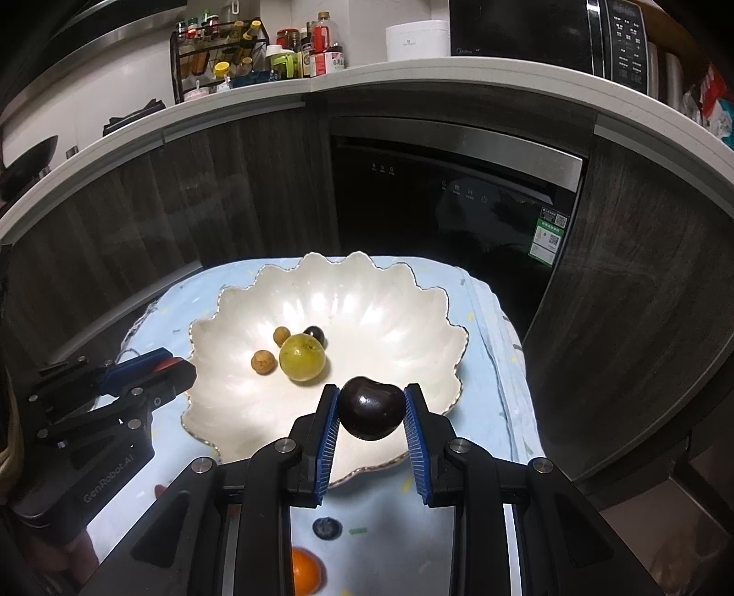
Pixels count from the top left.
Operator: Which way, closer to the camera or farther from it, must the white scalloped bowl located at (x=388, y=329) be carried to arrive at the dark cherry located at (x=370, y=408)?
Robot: Closer.
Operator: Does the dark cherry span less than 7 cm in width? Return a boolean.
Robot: True
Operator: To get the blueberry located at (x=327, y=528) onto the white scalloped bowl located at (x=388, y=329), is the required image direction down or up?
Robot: Up.
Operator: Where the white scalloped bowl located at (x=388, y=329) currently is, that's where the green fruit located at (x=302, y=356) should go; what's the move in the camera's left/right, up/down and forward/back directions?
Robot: 8.7 cm right, 2.4 cm up and 6.1 cm forward.
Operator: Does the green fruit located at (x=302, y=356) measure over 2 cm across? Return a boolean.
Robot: True
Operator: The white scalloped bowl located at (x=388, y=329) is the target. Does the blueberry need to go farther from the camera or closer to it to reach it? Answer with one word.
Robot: Farther.
